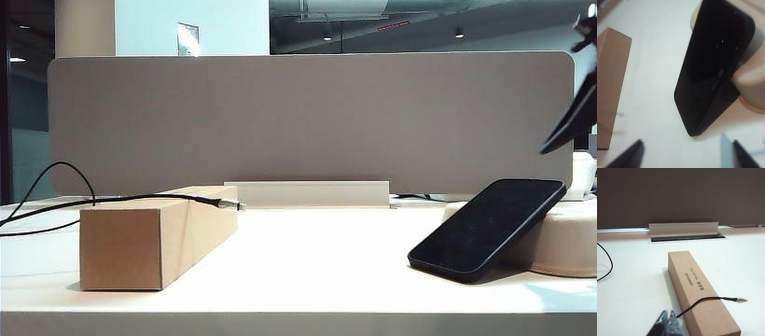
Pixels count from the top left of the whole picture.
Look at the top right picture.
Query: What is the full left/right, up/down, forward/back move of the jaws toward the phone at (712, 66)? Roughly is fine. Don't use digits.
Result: Right: sixteen millimetres; up: fourteen millimetres; forward: eighty-one millimetres.
